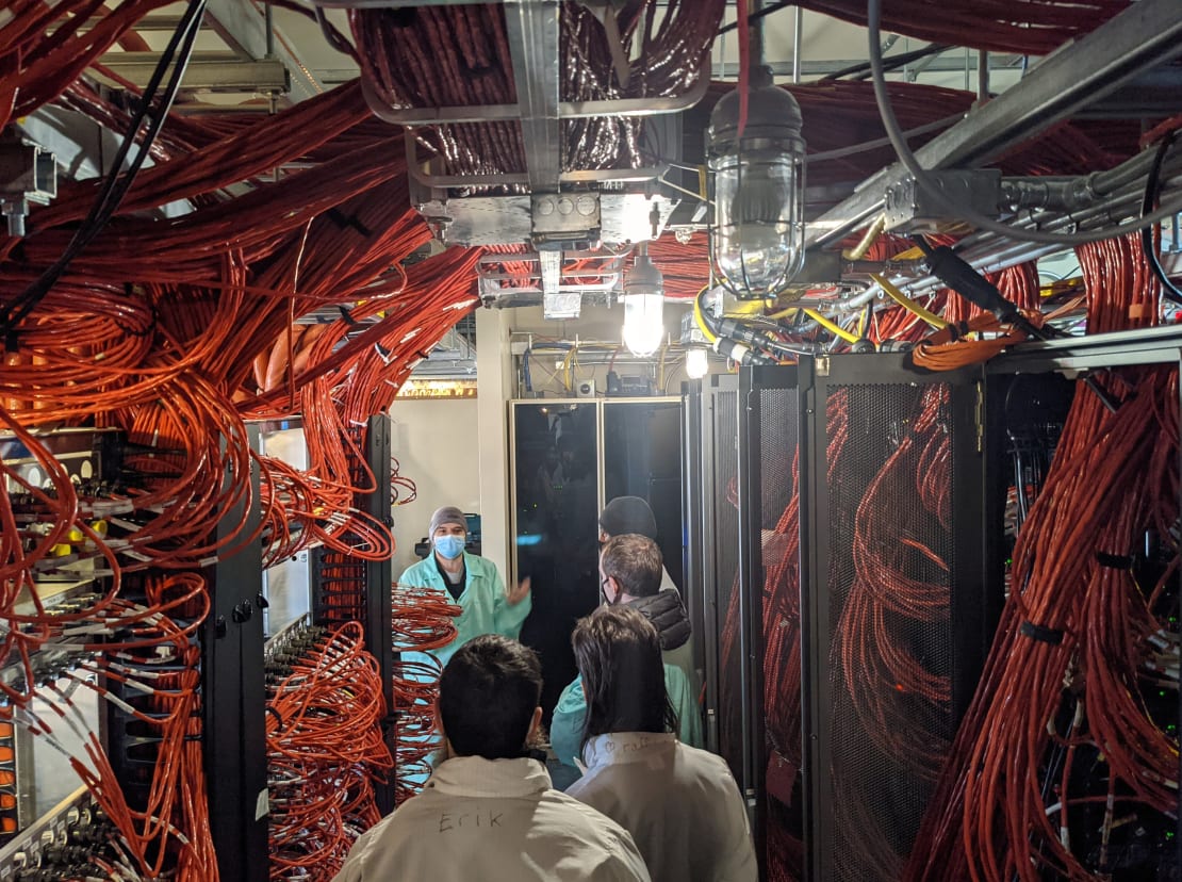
Measure the straight-line distance from the red cable bundle at 1076,635 to the yellow cable at 909,303.
a) 67 cm b) 106 cm
=> a
the depth at the red cable bundle at 1076,635?
a) 103 cm b) 352 cm c) 191 cm
=> c
Tell me the distance between the hanging light bulb at 756,190 and the perforated mesh rack panel at 883,630.
a) 120 cm b) 25 cm c) 55 cm
=> a
Could you check which is nearer to the camera, the yellow cable at 909,303 or the hanging light bulb at 756,190?
a) the hanging light bulb b) the yellow cable
=> a
Can you tell how far the perforated mesh rack panel at 883,630 is from the camera?
a) 116 cm b) 231 cm
=> b
Which is closer to the camera if you compare the point at 962,519 and the point at 363,165?
a) the point at 962,519 b) the point at 363,165
=> b
